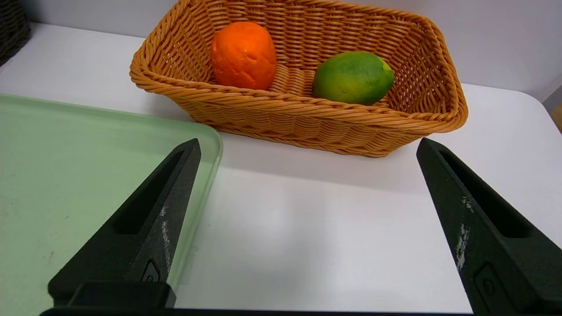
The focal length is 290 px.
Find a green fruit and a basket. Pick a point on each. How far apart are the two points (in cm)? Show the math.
Green fruit: pixel (354, 77), depth: about 29.1 cm
Basket: pixel (318, 29), depth: about 36.0 cm
Gap in the image plane: about 8.6 cm
Depth gap = 36.0 - 29.1 = 6.9 cm
Straight-line distance = sqrt(gap in the image plane^2 + depth gap^2) = sqrt(8.6^2 + 6.9^2) = 11.0 cm
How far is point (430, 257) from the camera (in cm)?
25.7
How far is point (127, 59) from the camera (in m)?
0.41
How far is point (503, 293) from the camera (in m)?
0.07
